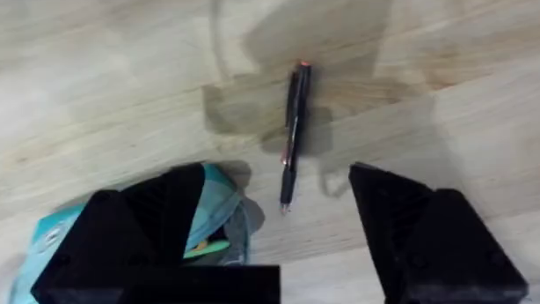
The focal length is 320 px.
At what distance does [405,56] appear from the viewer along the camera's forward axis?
0.809 ft

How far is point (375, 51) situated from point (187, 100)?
0.161 metres

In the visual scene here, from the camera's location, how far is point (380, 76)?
0.255 m

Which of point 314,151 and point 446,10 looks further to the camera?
point 314,151

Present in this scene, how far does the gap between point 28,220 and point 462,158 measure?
0.444m

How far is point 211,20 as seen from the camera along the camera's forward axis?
9.99 inches

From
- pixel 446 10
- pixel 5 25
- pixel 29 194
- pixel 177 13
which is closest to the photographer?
pixel 446 10

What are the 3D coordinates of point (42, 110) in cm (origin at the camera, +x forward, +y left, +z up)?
(30.2, 21.2, 3.9)

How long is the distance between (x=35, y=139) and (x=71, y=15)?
0.130 meters

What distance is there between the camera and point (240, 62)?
26.3 cm

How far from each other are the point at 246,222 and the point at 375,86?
0.160m

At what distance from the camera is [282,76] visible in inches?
10.38

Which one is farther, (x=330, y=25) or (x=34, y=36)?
(x=34, y=36)

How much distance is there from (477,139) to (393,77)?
0.090 metres

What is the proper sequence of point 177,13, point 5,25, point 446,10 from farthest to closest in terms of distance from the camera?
point 5,25, point 177,13, point 446,10

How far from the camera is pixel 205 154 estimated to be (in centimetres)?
30.0

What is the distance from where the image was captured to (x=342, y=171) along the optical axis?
0.290m

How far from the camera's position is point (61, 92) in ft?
0.962

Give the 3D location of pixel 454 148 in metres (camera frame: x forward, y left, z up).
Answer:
(0.270, -0.156, 0.003)

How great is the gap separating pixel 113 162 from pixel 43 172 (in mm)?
80

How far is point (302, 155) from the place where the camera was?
28.9 centimetres

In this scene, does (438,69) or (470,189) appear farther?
(470,189)

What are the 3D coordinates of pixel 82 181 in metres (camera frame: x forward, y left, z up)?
(0.329, 0.190, -0.029)
